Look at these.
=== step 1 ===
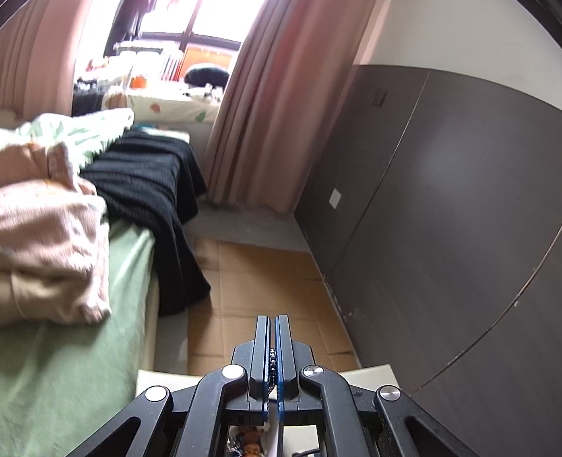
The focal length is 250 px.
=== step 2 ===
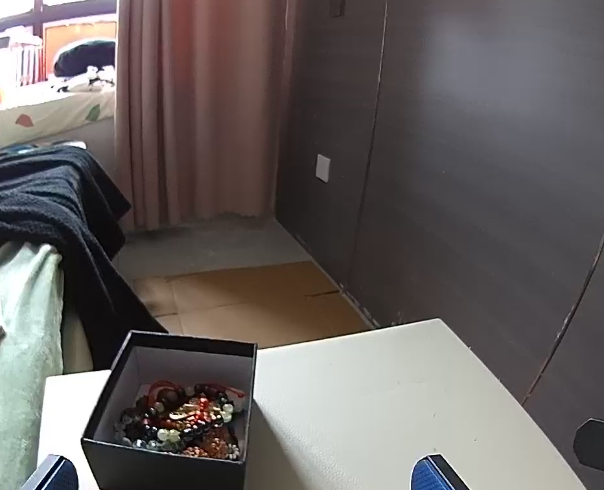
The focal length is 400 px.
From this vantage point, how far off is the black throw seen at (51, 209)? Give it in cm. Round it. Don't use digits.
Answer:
Sixty-two centimetres.
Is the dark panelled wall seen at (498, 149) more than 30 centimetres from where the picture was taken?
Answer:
Yes.
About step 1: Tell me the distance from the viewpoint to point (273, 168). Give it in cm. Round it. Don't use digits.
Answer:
One hundred fifty-four centimetres.
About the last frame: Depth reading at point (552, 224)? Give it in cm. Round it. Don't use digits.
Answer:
Sixty-four centimetres.
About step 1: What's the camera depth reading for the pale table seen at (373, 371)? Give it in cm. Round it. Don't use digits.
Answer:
Thirty-eight centimetres.
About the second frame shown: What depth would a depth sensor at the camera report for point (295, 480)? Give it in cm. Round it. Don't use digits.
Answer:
Twenty-five centimetres.
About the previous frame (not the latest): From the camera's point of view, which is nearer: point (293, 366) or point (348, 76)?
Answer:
Point (293, 366).
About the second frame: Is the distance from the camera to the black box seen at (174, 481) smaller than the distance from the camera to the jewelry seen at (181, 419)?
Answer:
Yes.
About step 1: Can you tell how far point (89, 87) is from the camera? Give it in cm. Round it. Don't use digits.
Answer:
One hundred thirteen centimetres.
